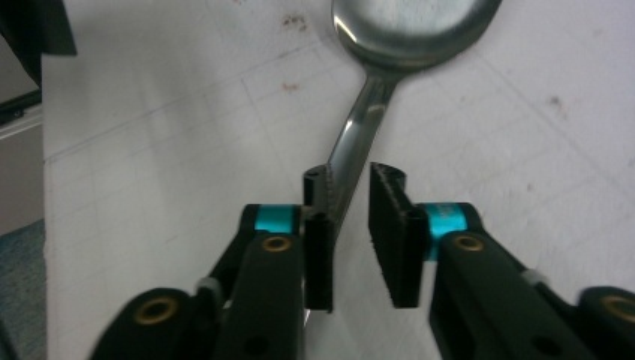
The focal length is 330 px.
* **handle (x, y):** <352, 141>
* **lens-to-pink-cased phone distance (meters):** No pink-cased phone in view.
